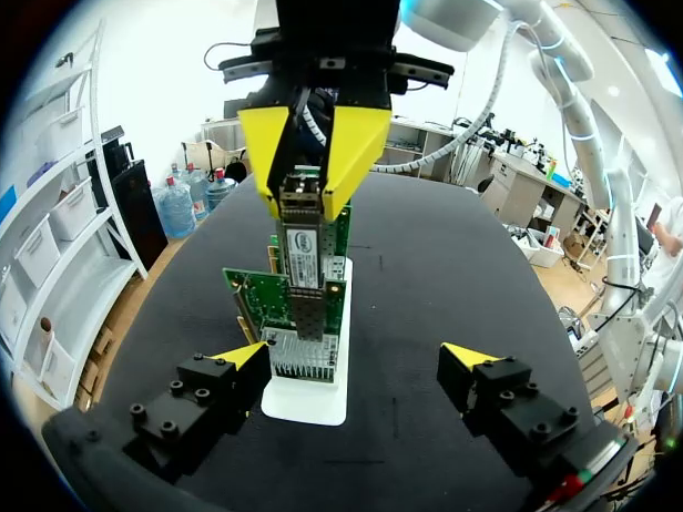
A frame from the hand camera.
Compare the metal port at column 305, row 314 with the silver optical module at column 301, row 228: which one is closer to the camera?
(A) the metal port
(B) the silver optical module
B
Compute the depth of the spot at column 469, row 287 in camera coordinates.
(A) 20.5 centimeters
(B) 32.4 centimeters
B
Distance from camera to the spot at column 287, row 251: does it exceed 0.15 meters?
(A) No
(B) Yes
A
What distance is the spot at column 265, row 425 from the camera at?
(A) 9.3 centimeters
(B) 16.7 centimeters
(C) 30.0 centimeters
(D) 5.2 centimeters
B
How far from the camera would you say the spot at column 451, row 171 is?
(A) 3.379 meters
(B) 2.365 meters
B
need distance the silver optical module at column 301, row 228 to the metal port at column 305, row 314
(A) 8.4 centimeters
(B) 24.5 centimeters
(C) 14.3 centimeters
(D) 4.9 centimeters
D
